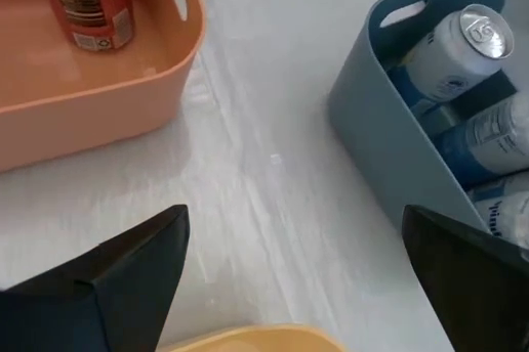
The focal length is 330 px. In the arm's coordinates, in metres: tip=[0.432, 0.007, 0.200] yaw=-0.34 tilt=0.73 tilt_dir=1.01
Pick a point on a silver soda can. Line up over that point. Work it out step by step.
Silver soda can: at (453, 58)
Spot straight below the gripper: (237, 267)
Error right in the picture ≈ 0.168 m
Error up in the picture ≈ 0.169 m
Picture right, in the arm's axes = (cos(yaw), sin(yaw)) = (cos(-0.34), sin(-0.34)) = (0.943, -0.333)
Picture up, in the arm's axes = (-sin(yaw), cos(yaw)) = (0.333, 0.943)
Move = error right × picture right + error up × picture up = 0.168 × (0.943, -0.333) + 0.169 × (0.333, 0.943) = (0.215, 0.103) m
Target = tip + move = (0.432, 0.007) + (0.215, 0.103) = (0.647, 0.110) m
Distance to move = √(0.215² + 0.103²) = 0.238 m
Lined up already (within 0.02 m)? 0.238 ≥ 0.02, so no
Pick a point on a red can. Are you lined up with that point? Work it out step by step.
Red can: at (91, 5)
Spot straight below the gripper: (237, 267)
Error right in the picture ≈ -0.132 m
Error up in the picture ≈ 0.191 m
Picture right, in the arm's axes = (cos(yaw), sin(yaw)) = (cos(-0.34), sin(-0.34)) = (0.943, -0.333)
Picture up, in the arm's axes = (-sin(yaw), cos(yaw)) = (0.333, 0.943)
Move = error right × picture right + error up × picture up = -0.132 × (0.943, -0.333) + 0.191 × (0.333, 0.943) = (-0.061, 0.224) m
Target = tip + move = (0.432, 0.007) + (-0.061, 0.224) = (0.371, 0.231) m
Distance to move = √((-0.061)² + 0.224²) = 0.232 m
Lined up (within 0.02 m)? 0.232 ≥ 0.02, so no
